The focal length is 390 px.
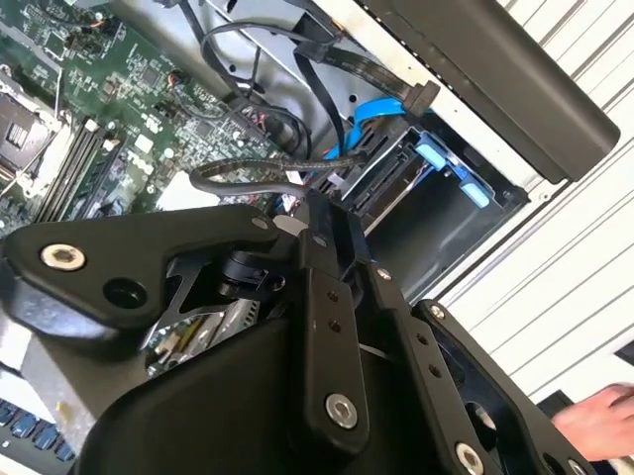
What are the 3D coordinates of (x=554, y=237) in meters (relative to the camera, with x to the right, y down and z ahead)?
(0.225, 0.002, 0.366)

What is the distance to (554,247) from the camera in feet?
1.215

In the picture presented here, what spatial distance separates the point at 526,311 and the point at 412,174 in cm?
27.6

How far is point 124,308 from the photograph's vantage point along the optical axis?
70mm

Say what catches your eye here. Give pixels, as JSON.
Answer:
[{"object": "blue flat cable", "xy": [374, 112]}, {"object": "dark braided disk wire", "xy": [248, 187]}]

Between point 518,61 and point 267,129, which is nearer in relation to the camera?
point 518,61

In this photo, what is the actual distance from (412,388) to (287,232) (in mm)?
62

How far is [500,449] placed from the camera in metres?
0.090

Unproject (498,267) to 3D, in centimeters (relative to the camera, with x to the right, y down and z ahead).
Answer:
(18.1, 3.2, 38.5)

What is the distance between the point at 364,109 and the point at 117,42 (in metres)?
0.247

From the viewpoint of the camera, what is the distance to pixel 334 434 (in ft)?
0.199

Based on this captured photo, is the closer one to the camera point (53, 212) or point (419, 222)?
point (419, 222)

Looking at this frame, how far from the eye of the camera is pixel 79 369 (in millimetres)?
64

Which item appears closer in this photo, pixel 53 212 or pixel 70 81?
pixel 70 81

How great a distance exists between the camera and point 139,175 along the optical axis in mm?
364

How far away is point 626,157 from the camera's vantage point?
1.087 feet

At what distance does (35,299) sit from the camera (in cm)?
6.3

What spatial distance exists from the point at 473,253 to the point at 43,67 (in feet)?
1.230
